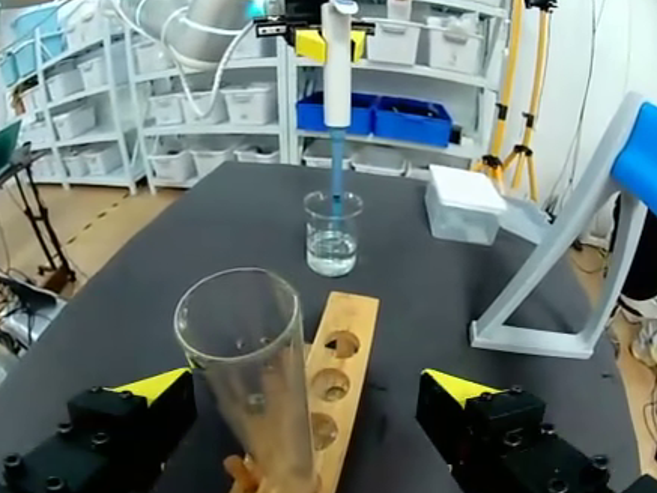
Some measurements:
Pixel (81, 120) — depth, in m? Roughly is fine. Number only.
2.20
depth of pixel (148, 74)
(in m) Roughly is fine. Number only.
1.68
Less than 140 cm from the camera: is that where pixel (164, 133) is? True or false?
False.
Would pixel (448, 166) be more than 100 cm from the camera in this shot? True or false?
True.
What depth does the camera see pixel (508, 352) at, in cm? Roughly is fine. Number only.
28
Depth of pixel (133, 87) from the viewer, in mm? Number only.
1742
